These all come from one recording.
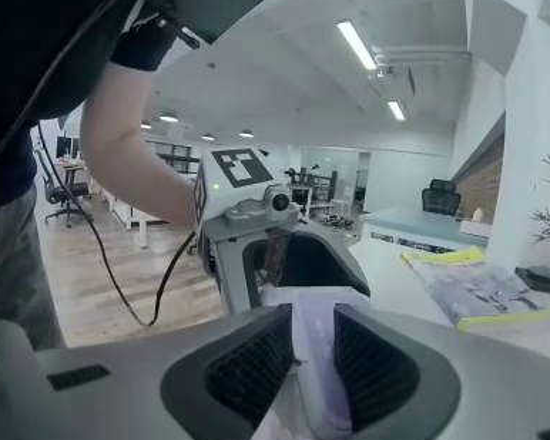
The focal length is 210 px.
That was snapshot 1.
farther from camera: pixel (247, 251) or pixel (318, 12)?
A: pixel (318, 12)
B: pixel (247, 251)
A
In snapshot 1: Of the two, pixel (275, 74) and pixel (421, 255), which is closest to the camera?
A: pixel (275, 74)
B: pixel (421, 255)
B
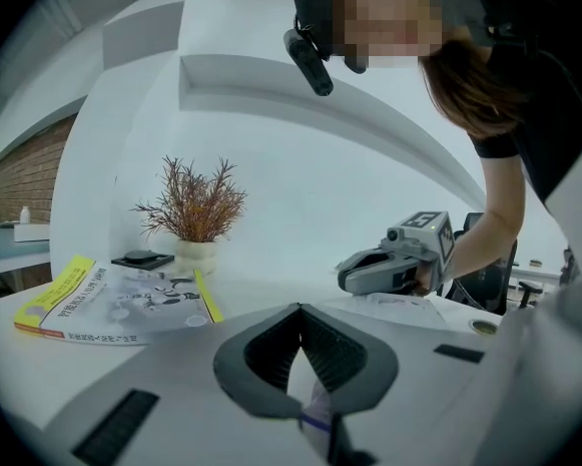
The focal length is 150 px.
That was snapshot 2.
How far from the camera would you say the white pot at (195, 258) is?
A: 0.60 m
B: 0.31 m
B
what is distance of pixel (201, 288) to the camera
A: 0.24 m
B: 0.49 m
A
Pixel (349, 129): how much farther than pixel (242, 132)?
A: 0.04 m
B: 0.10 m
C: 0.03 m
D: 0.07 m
B
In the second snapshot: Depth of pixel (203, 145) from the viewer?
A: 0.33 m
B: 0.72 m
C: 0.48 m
C
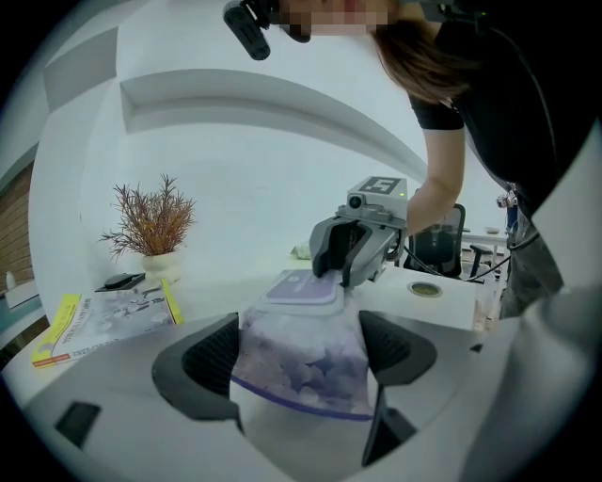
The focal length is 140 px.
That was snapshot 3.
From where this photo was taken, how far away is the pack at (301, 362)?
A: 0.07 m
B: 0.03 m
A
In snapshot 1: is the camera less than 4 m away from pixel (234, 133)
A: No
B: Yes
A
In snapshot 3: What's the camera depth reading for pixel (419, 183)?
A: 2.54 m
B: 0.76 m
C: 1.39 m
C
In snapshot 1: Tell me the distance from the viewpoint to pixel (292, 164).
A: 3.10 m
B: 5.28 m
B
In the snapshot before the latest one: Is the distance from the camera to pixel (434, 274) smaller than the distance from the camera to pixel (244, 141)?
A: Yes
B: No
A
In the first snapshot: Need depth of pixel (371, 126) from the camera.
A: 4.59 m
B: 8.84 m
A
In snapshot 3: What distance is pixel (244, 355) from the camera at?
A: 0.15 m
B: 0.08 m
B
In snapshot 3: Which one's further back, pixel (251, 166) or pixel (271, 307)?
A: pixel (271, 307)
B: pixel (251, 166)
B
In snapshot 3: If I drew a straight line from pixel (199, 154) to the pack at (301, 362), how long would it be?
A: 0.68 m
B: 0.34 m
A
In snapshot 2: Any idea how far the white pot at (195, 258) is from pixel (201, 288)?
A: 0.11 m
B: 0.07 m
A
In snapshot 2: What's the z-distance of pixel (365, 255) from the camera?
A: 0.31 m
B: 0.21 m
B
